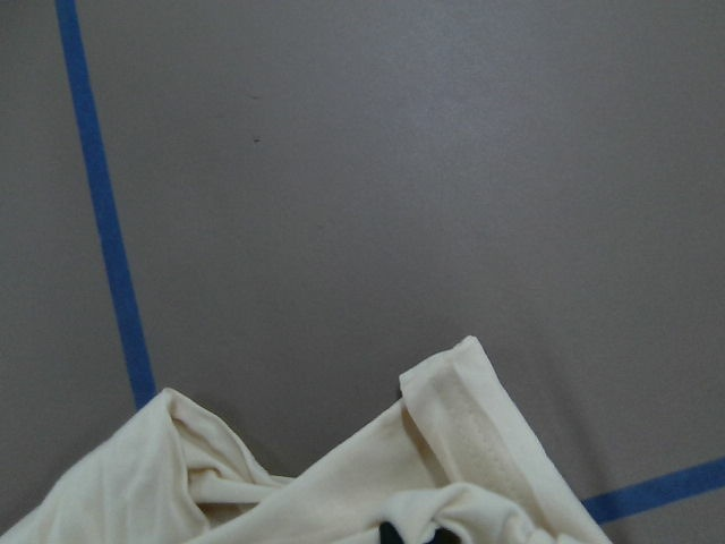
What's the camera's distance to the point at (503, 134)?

232 millimeters

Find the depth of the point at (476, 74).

239 millimeters

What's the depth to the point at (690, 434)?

199 millimeters

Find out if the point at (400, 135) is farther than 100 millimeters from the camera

Yes

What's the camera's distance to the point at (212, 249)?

230 millimeters

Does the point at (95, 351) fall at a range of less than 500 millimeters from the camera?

Yes

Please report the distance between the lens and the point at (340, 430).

210 millimeters

